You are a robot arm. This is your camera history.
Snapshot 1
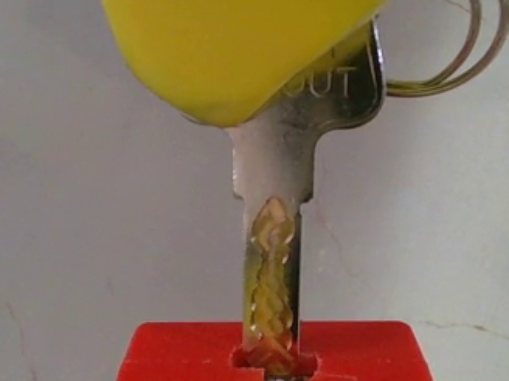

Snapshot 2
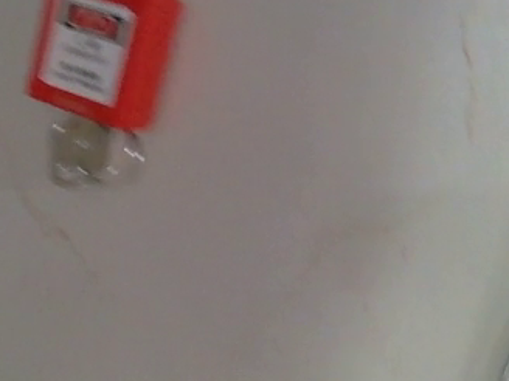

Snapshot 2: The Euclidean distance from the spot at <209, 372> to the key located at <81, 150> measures 0.091 m.
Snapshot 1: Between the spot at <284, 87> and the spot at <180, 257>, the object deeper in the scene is the spot at <180, 257>.
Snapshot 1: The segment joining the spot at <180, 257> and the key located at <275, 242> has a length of 0.210 m.
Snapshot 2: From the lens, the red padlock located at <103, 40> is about 0.195 m away.
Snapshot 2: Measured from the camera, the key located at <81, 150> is 0.213 m away.
